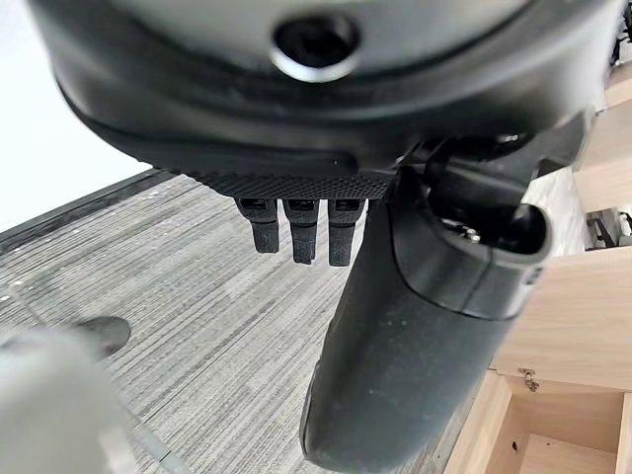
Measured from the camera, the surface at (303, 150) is 54 mm away.
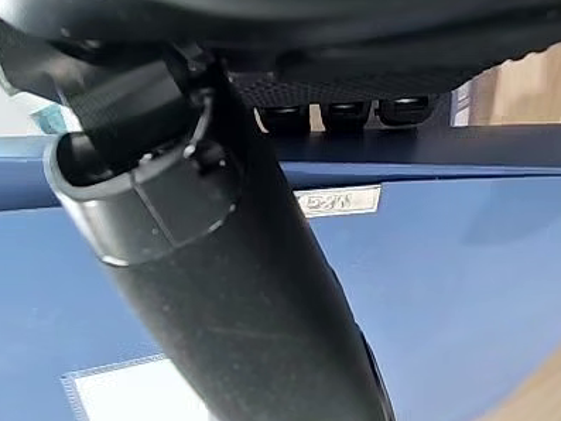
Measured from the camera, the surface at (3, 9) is 50 mm away.
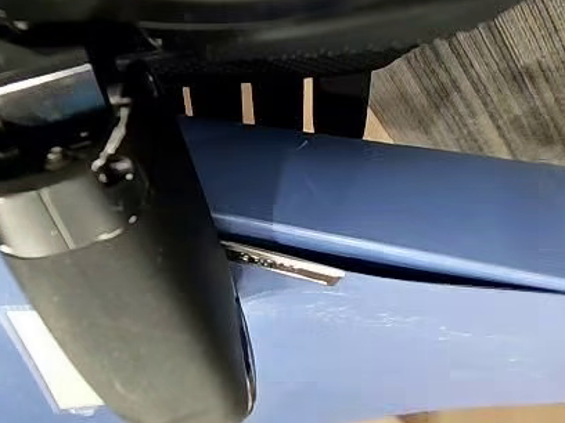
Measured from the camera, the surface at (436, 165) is 106 mm away.
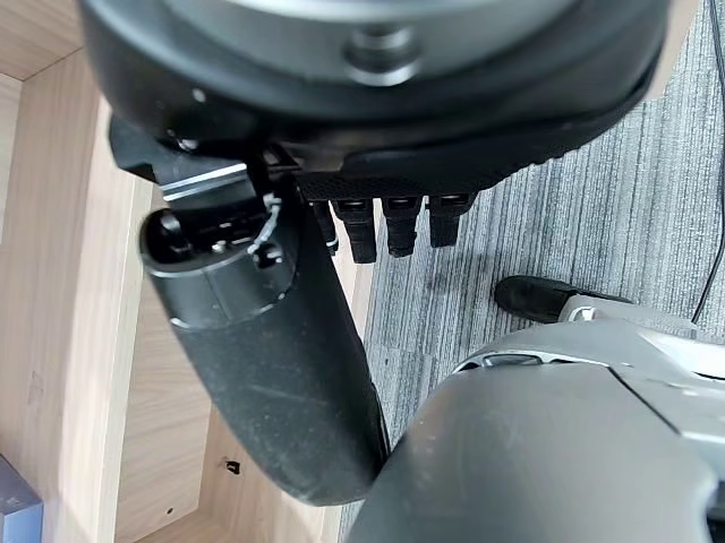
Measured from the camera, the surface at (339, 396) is 72 mm away.
